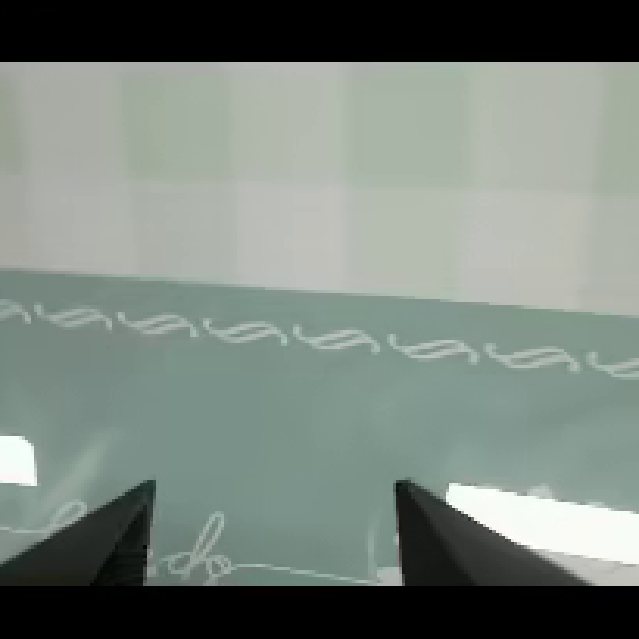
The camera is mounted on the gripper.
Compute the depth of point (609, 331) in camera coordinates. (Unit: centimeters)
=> ~25.8 cm
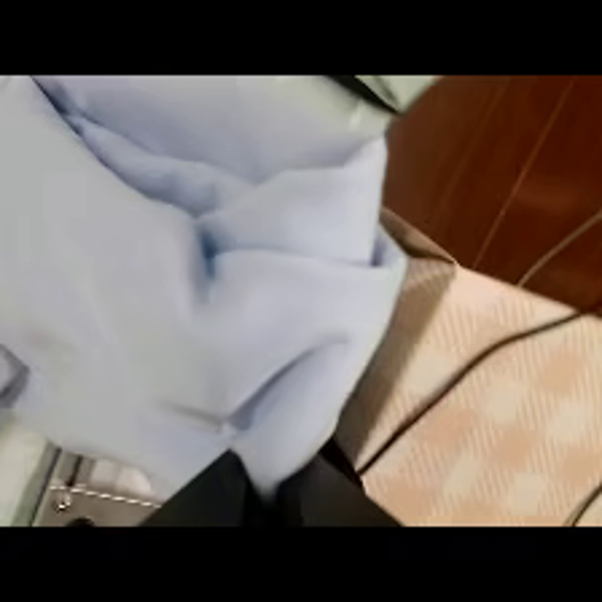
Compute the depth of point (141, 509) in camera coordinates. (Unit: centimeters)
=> ~40.8 cm
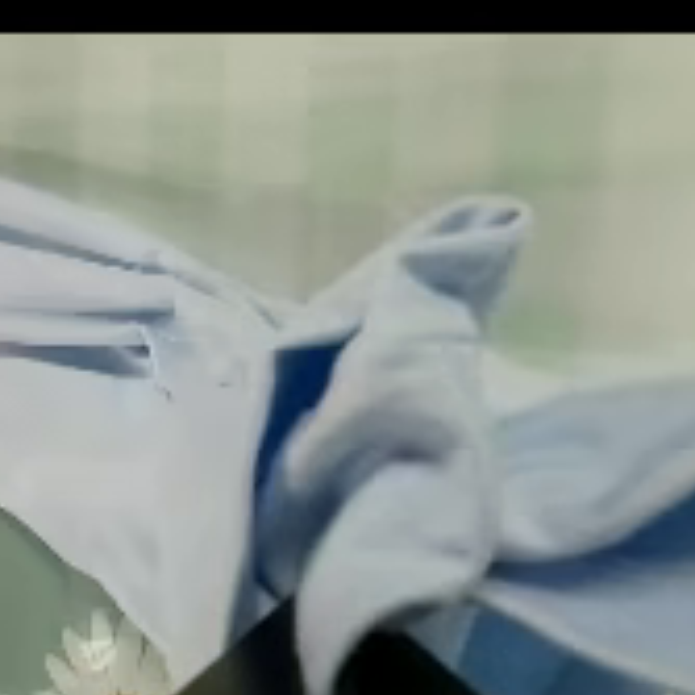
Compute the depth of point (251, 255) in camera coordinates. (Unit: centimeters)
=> ~39.5 cm
